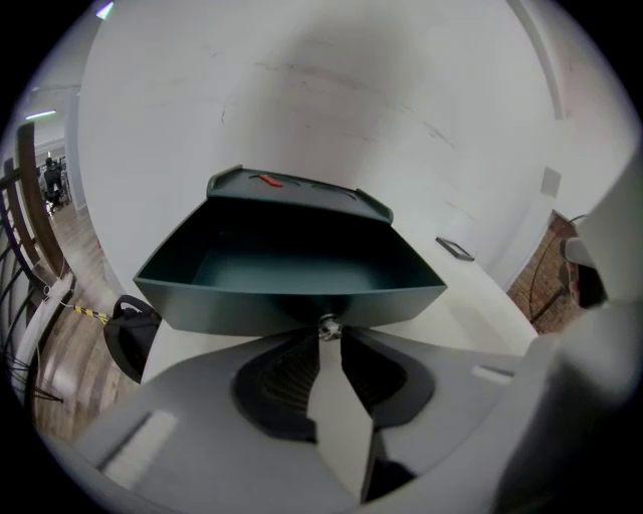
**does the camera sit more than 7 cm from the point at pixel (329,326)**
yes

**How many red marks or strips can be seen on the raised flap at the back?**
There is one red mark on the flap.

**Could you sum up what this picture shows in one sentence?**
A wide-angle view from a gripper shows an open dark green box on a white surface against a pale wall, with a wooden floor and other parts of the room visible at the sides.

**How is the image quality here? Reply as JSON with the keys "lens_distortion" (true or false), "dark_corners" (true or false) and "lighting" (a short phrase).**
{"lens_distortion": true, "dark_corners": true, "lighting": "bright indoor light with soft shadows"}

